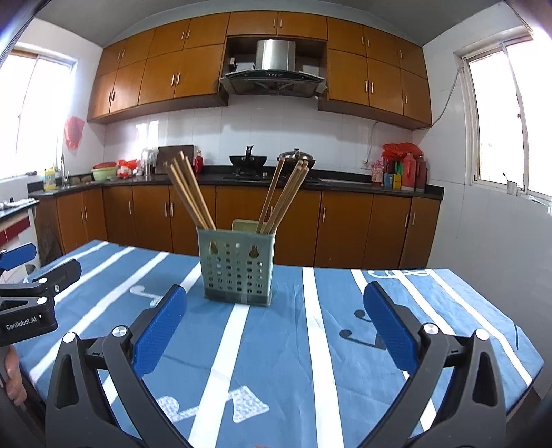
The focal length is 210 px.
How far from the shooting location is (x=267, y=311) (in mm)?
360

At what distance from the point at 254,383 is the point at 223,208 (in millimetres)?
1387

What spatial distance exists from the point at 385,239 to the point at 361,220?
0.967 ft

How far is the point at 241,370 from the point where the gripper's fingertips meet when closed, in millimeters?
189

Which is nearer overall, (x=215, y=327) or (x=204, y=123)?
(x=215, y=327)

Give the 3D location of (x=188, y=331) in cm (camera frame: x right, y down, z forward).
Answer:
(-13.7, 17.0, 28.5)

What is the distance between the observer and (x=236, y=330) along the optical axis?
304mm

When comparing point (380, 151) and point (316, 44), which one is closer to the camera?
point (316, 44)

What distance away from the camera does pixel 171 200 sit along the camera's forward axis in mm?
1486

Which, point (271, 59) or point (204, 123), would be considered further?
point (204, 123)

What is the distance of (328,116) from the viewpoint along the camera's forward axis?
6.104ft

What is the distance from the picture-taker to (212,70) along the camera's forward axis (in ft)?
4.591

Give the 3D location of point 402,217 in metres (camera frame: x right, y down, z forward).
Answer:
(1.038, -0.050, 1.537)

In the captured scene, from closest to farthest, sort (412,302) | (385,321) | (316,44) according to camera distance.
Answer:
(385,321)
(412,302)
(316,44)

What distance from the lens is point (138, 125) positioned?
184.7 centimetres

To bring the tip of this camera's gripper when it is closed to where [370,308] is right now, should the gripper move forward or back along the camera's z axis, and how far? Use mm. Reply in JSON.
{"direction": "back", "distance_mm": 28}

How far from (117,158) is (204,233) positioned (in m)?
2.485

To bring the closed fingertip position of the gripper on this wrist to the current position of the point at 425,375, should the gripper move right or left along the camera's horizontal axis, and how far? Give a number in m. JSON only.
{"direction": "right", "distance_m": 0.045}

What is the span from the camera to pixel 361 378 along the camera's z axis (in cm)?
21.2

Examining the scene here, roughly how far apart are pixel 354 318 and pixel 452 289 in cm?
34.3

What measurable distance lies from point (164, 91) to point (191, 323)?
194.4cm

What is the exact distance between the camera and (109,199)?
1474 millimetres

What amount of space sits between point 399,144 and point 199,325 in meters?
2.262

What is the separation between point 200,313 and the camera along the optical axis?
0.333 meters

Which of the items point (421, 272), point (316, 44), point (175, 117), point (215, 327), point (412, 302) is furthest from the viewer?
point (175, 117)

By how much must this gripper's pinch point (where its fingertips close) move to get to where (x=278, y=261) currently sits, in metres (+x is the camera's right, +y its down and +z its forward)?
(0.020, 0.254, 1.504)

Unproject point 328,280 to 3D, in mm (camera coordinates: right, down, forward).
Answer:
(126, 133, 483)
